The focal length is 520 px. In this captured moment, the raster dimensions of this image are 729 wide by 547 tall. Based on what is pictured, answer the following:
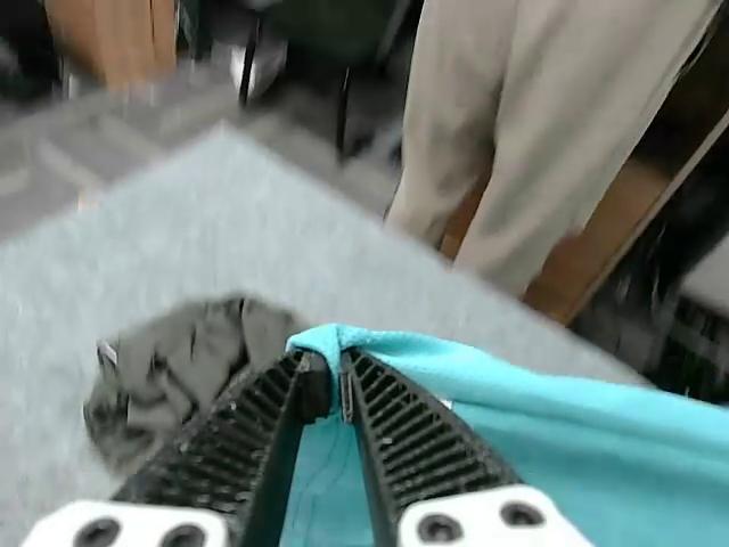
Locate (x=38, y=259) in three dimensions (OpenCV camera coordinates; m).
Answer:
(-0.348, -0.009, 0.581)

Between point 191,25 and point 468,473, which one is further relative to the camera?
point 191,25

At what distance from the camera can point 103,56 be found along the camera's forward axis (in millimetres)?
1917

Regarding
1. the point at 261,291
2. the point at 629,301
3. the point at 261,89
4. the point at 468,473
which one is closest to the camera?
the point at 468,473

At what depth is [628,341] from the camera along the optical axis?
58.56 inches

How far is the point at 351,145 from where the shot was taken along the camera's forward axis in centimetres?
231.4

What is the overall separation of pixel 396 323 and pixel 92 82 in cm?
199.8

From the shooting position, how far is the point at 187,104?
2.211 meters

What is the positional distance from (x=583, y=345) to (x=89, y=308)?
0.532 metres

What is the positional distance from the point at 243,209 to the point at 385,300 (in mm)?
234

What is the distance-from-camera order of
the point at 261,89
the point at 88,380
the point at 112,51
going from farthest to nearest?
the point at 261,89 → the point at 112,51 → the point at 88,380

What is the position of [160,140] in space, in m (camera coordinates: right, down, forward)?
(-0.731, -0.486, 1.998)

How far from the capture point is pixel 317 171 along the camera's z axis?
6.963 ft

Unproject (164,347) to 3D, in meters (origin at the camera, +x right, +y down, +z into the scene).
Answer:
(-0.180, 0.077, 0.503)

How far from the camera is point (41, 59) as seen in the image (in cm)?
198.6

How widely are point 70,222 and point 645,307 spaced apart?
158.6cm

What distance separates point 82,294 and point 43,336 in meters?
0.060

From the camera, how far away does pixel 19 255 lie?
0.582 m

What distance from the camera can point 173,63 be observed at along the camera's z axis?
2210 mm

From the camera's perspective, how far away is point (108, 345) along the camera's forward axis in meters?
0.497

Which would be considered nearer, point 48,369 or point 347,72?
point 48,369

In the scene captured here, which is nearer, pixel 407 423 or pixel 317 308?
pixel 407 423

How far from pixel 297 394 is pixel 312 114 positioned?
2457 mm
